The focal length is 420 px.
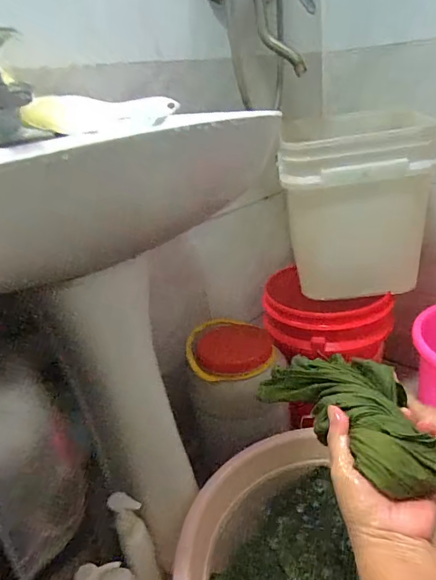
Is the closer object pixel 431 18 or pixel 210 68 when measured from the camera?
pixel 210 68

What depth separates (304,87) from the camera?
1.07 m

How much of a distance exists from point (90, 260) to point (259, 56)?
0.69 m

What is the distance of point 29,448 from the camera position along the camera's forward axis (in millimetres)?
472

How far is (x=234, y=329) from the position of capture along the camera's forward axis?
904 mm

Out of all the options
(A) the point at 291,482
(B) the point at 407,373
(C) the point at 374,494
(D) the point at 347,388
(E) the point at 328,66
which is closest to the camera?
(C) the point at 374,494

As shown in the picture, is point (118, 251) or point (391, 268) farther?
point (391, 268)

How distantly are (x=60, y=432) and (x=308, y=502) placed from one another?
491 millimetres

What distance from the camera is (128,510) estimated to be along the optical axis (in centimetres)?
64.4

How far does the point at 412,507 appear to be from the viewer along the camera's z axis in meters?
0.30

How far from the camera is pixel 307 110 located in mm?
1106

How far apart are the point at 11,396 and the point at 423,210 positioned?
77.0 centimetres

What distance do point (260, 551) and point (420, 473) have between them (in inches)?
18.81

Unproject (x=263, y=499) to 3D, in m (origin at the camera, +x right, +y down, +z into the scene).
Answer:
(0.088, 0.401, 0.763)

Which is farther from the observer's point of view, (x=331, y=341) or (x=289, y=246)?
(x=289, y=246)

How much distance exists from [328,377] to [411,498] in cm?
13.5

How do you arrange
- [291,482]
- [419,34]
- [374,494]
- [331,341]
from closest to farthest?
1. [374,494]
2. [291,482]
3. [331,341]
4. [419,34]

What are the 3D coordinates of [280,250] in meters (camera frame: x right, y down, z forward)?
(0.171, -0.099, 1.114)

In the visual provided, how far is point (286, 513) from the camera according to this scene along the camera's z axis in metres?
0.73

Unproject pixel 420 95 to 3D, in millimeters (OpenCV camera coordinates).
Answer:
(469, -443, 954)

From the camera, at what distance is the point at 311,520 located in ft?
2.34

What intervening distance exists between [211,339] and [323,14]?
40.36 inches

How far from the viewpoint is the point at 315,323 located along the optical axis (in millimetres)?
874
